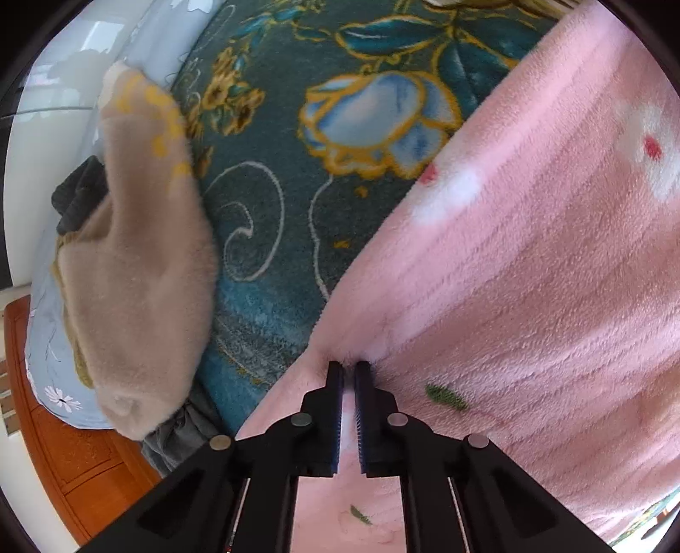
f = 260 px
[request] Let me know the depth of the point at <427, 289>.
[reply] Estimated at 3.9 inches.
[request] Let me know the depth of the point at <400, 129>.
[reply] Estimated at 3.9 inches.
[request] Let me know the depth of the point at <176, 346>.
[reply] Estimated at 6.9 inches.
[request] Let me know the depth of the point at <306, 128>.
[reply] Estimated at 4.8 inches.
[request] Let me know the depth of the point at <381, 404>.
[reply] Estimated at 3.5 inches.
[request] Let me know the depth of the point at <295, 75>.
[reply] Estimated at 4.6 inches.
[request] Find the real distance, not the image one, between the point at <176, 346> and the point at <381, 404>.
[reply] My estimate is 6.7 inches.
[request] Please report the distance between the lens and the point at <508, 280>.
[reply] Roughly 3.3 inches from the viewpoint.
